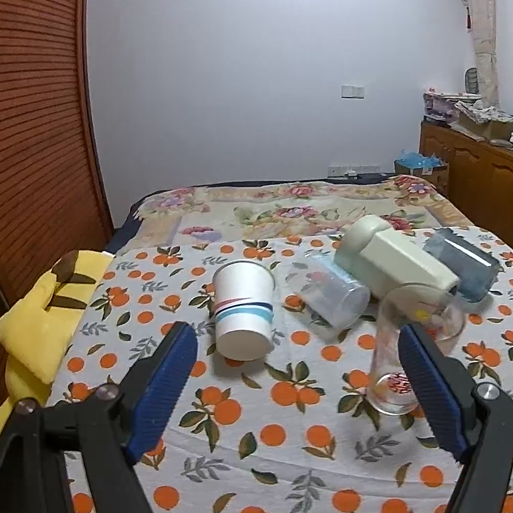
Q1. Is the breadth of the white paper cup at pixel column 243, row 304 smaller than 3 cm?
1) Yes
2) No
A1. 2

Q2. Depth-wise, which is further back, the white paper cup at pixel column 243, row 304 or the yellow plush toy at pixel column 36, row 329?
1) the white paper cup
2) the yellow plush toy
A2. 2

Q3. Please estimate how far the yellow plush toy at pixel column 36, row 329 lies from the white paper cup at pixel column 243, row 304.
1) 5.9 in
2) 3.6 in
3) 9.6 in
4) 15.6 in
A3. 4

